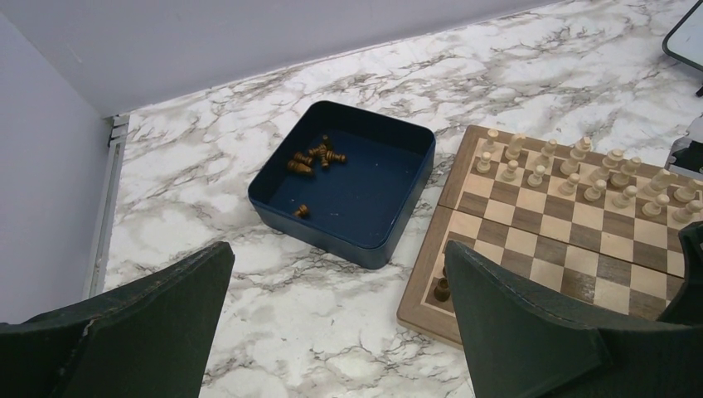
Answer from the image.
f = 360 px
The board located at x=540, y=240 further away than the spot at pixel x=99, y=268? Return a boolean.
False
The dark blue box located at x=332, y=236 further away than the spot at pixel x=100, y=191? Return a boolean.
False
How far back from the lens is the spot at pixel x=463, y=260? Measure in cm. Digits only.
12.5
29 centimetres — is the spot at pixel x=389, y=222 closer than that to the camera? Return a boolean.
False
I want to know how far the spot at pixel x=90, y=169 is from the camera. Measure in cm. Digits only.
57.1
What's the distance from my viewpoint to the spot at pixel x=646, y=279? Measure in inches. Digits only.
14.1
